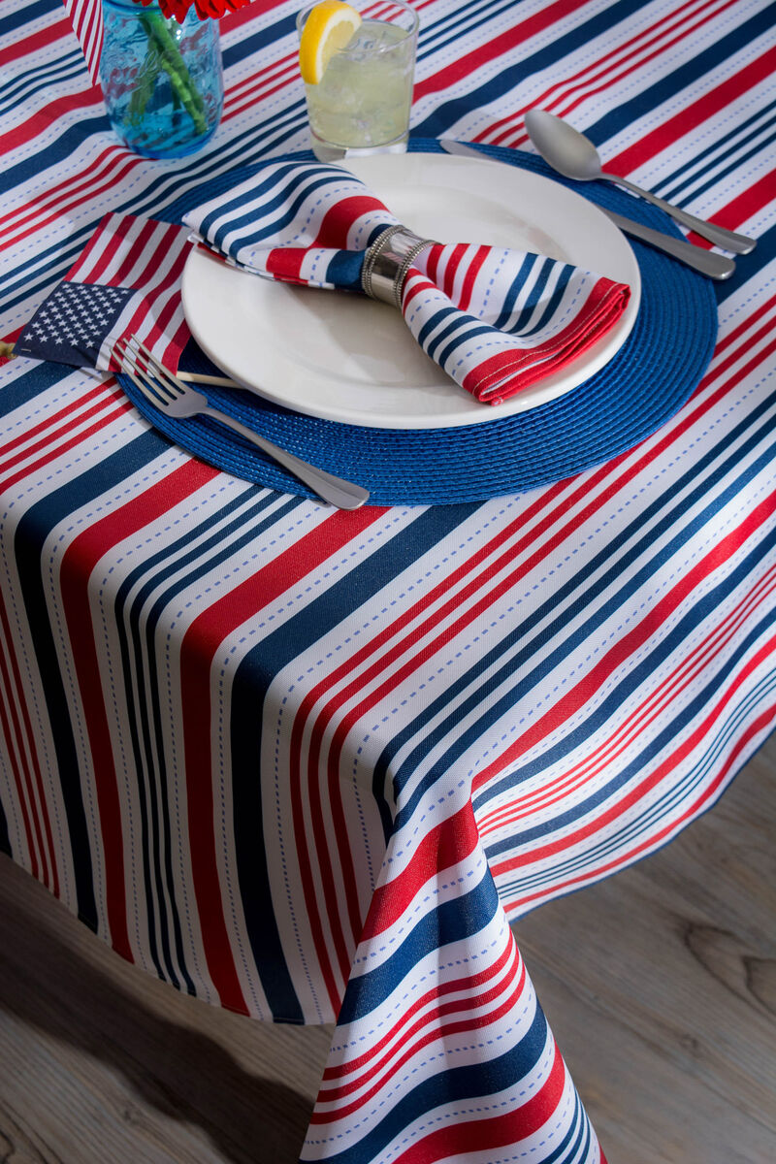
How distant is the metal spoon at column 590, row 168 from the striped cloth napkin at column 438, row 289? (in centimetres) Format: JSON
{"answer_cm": 21.4}
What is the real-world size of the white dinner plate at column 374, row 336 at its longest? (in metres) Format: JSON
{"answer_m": 0.259}
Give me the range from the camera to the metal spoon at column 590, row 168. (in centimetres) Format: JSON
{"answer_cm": 117.0}
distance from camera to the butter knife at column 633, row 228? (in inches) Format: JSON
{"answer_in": 44.0}
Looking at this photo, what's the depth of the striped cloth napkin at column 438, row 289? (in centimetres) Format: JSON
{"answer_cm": 102.2}
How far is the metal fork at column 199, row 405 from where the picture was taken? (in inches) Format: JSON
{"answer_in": 39.5}
